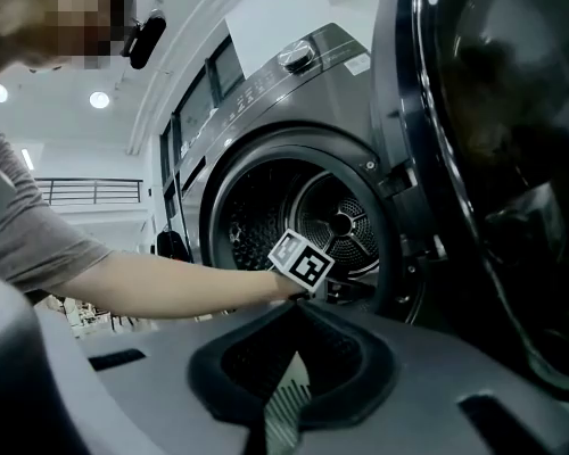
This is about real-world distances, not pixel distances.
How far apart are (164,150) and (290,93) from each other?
5.287 m

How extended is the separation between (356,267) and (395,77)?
683mm

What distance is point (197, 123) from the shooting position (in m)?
2.888

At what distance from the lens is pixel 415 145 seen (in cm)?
9.9

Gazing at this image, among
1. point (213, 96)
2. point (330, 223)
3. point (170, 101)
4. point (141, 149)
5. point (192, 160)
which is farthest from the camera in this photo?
point (141, 149)

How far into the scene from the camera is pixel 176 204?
11.458 ft

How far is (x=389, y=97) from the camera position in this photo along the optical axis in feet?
0.355

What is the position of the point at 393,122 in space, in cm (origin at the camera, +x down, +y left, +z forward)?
(-9.0, -9.2, 11.4)

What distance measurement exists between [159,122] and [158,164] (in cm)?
114.3

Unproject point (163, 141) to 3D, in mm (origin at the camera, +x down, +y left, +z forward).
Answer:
(-2344, 3439, 3948)

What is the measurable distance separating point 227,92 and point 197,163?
9.731 ft

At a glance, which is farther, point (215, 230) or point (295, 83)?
point (215, 230)

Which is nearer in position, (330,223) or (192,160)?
(192,160)

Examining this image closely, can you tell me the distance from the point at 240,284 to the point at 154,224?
178.90 inches

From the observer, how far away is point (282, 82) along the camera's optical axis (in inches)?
9.33

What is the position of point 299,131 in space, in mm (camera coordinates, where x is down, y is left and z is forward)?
(-153, -23, 247)

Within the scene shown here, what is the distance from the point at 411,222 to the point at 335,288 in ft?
0.603

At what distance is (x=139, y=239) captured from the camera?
4.315 metres

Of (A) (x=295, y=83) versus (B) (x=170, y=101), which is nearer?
(A) (x=295, y=83)

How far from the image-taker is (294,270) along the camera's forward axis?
0.254 m

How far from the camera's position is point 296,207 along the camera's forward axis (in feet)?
2.554

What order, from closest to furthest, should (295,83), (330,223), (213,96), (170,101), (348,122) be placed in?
(348,122) < (295,83) < (330,223) < (213,96) < (170,101)

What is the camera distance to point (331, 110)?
203 millimetres
